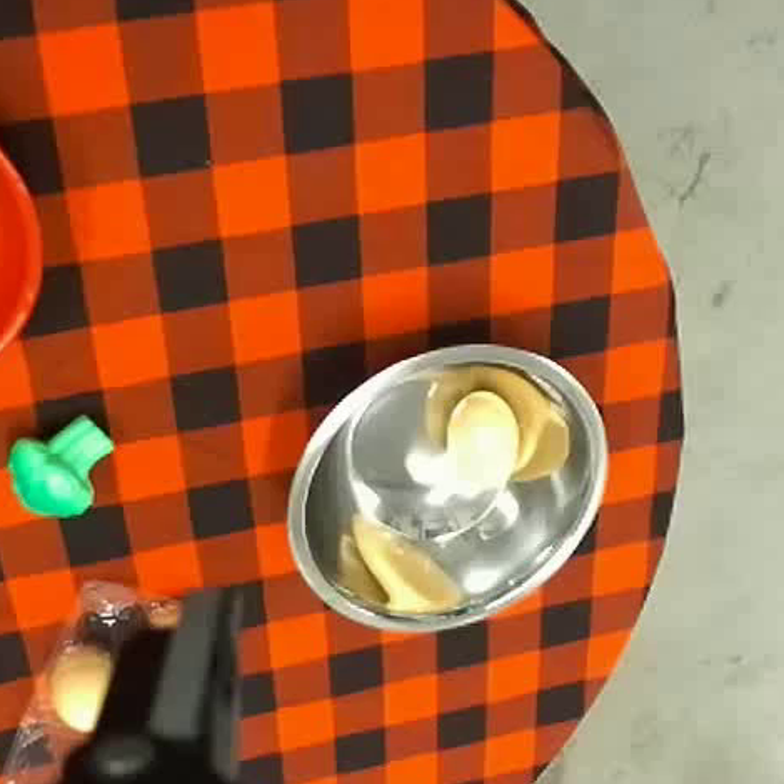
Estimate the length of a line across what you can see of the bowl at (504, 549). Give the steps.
True size ~ 20.8 cm
Edge pixels: (295, 563), (598, 412)
Apparent size = sqrt((598 - 295)**2 + (563 - 412)**2) = 339 px
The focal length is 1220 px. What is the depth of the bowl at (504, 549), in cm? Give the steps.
Depth = focal length * true size / apparent size = 1220 * 20.8 / 339 = 74.9 cm
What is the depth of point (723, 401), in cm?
181.6
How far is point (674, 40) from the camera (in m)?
1.50
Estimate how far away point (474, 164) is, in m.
0.70
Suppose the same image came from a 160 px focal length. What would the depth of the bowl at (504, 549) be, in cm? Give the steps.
Depth = focal length * true size / apparent size = 160 * 20.8 / 339 = 9.8 cm
